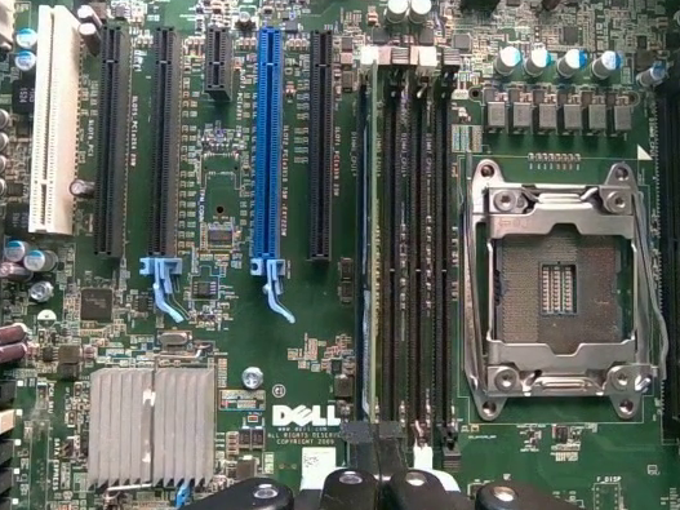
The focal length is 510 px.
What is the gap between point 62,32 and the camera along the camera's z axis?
19.1 centimetres

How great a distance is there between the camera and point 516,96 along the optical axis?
8.10 inches

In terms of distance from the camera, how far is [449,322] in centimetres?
20.0

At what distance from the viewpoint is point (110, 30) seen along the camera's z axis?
0.637 feet

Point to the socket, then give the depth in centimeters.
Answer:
[556,282], 20.2 centimeters

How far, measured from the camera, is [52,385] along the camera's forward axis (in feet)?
0.653

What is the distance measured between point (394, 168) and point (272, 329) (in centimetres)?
8.0

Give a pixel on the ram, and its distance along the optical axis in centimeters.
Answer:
(370, 249), 19.0 centimeters

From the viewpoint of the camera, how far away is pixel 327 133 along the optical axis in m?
0.199

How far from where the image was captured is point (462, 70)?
207 mm

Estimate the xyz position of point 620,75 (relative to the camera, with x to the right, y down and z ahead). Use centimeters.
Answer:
(11.8, -7.5, 20.8)

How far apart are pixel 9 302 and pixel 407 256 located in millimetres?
157

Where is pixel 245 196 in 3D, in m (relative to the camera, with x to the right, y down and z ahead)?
(-0.038, -0.023, 0.203)

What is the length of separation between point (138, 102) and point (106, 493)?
15.2 centimetres

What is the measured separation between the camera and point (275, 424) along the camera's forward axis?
0.200 meters

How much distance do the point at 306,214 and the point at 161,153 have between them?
6.1cm
